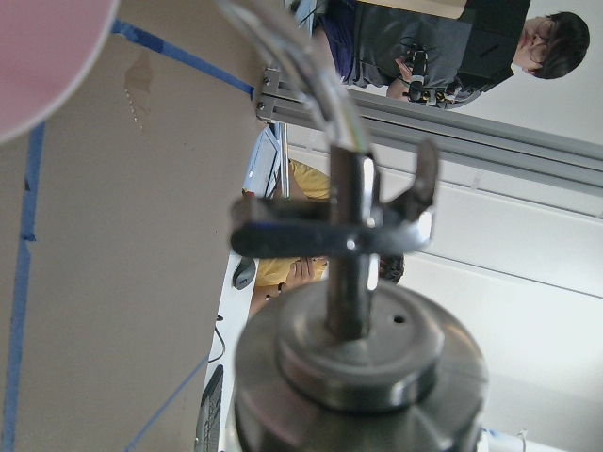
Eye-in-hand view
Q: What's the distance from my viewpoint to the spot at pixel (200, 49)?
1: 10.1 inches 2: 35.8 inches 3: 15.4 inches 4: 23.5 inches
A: 3
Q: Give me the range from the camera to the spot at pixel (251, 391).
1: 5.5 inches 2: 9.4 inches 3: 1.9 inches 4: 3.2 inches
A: 1
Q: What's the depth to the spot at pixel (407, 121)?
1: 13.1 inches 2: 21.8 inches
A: 2
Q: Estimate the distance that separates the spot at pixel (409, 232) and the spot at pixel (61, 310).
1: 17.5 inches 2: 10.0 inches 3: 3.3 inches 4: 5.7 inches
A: 2
